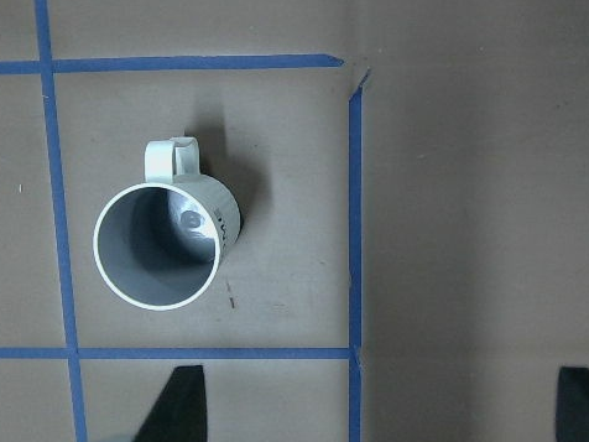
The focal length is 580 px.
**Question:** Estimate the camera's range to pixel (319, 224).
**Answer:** Around 45.9 centimetres.

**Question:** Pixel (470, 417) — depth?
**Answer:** 48.5 centimetres from the camera.

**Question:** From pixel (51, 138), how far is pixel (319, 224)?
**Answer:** Approximately 22.1 centimetres.

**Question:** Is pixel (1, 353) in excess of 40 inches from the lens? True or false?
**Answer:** False.

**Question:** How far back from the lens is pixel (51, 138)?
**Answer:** The camera is 46.2 centimetres from pixel (51, 138).

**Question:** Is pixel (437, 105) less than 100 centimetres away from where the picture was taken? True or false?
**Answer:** True.

